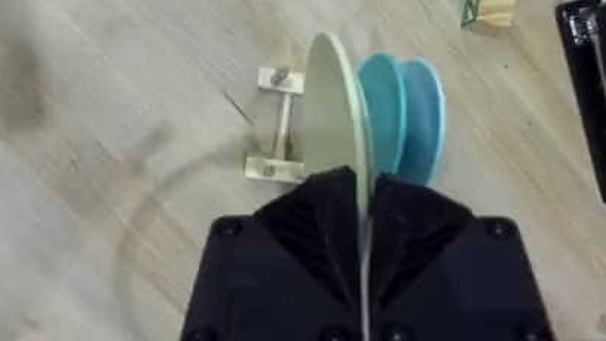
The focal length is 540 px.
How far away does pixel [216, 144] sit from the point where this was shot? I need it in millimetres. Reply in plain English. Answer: From the viewpoint of this photo, pixel [216, 144] is 421 mm away.
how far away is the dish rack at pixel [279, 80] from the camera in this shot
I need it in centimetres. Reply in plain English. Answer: The z-distance from the camera to the dish rack at pixel [279, 80] is 40.9 cm.
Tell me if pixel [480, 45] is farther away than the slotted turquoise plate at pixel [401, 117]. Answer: Yes
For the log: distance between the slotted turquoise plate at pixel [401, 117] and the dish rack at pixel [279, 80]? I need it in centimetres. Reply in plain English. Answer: The direct distance between the slotted turquoise plate at pixel [401, 117] and the dish rack at pixel [279, 80] works out to 12.7 cm.
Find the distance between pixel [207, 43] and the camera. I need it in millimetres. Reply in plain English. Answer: The distance between the lens and pixel [207, 43] is 417 mm.
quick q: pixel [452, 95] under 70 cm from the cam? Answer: Yes
